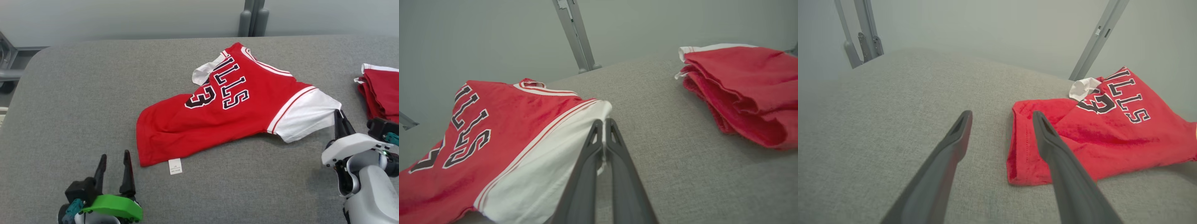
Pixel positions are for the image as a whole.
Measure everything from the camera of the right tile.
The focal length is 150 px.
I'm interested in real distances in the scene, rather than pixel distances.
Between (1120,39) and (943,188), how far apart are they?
2.767 feet

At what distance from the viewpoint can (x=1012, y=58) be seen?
2.355 ft

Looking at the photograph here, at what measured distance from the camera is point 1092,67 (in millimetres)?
707

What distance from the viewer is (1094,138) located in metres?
0.229

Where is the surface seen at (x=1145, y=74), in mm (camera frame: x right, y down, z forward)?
(702, -154, 695)

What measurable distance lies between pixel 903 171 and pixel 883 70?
237 millimetres

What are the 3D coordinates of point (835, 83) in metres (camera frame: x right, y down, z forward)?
(-0.279, -0.042, 0.249)

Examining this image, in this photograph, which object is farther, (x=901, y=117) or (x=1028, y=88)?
(x=1028, y=88)

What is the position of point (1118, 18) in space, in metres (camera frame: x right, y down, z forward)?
(0.480, -0.353, 0.581)

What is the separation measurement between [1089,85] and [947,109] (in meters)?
0.280

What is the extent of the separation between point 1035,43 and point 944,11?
409 mm

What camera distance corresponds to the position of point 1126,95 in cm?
27.7

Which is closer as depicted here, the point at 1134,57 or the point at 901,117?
the point at 901,117

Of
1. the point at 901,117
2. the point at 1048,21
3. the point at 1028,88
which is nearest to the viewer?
the point at 901,117

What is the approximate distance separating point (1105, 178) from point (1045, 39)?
0.603 m

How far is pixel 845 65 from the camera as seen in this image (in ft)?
2.021

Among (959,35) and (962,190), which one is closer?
(962,190)

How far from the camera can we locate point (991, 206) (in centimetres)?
15.2

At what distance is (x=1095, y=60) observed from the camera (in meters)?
0.686

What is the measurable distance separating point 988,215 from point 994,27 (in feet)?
2.204

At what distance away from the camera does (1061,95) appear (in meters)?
0.332

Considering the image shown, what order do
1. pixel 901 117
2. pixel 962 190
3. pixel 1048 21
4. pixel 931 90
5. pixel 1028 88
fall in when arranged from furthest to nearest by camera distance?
pixel 1048 21, pixel 1028 88, pixel 931 90, pixel 901 117, pixel 962 190

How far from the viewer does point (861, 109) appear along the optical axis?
0.211 meters
